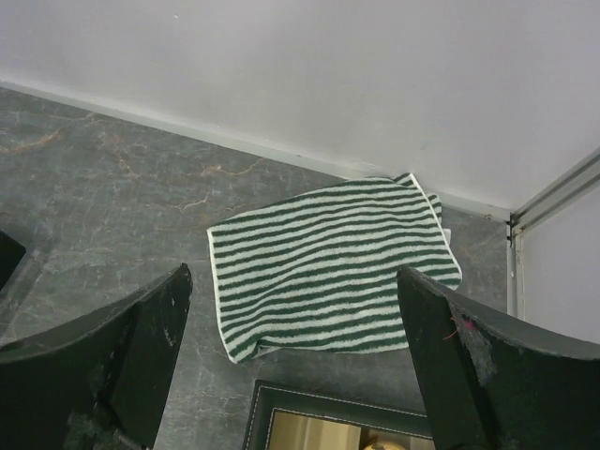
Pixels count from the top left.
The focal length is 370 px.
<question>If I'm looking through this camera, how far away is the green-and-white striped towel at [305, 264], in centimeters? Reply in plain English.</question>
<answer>The green-and-white striped towel at [305, 264] sits about 51.3 cm away.</answer>
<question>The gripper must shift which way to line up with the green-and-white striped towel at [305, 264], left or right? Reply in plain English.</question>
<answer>I'd say right.</answer>
